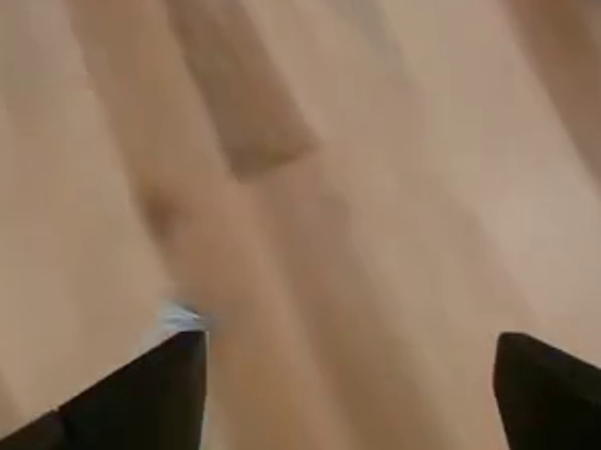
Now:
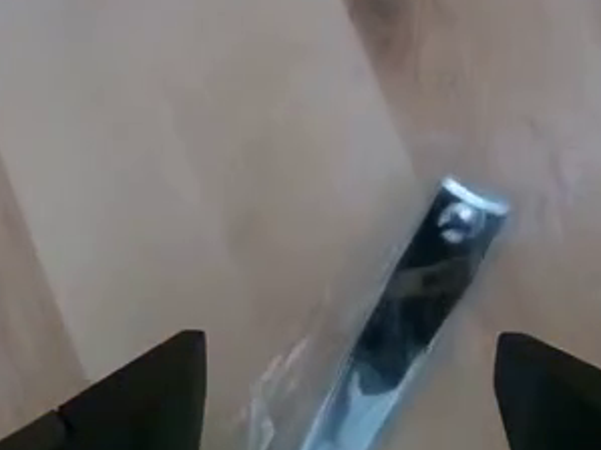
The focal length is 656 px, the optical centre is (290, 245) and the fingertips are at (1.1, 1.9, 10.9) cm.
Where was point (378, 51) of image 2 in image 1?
[157, 237]
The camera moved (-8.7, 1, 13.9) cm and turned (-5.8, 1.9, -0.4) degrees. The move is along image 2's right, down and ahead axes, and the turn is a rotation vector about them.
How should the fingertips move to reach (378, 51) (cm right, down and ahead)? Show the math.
Same point in image 1: (157, 237)
Lens distortion: small
Corrected for the turn = (157, 237) rotated by (5.8, -1.9, 0.4) degrees = (134, 169)
Shift in x = 134 - 378 = -244 px
Pixels from centre = 134 - 290 = -156 px
Depth = (focal length * move right - pixels from centre * move ahead) / shift = (656 * (-8.7) - (-156) * 13.9) / (-244) = (-5707.2 - (-2168.4)) / (-244) = -3538.8 / (-244) = 14.5 cm
Right of the camera = (x - centre x) * depth / focal length = (378 - 290) * 14.5 / 656 = 1.9 cm
Down from the camera = (y - centre y) * depth / focal length = (51 - 245) * 14.5 / 656 = -4.3 cm
Offset = (right, down, depth) - fingertips = (1.9, -4.3, 14.5) - (1.1, 1.9, 10.9) = (0.8, -6.2, 3.6) cm
Would closing now pinch that exact spot? no
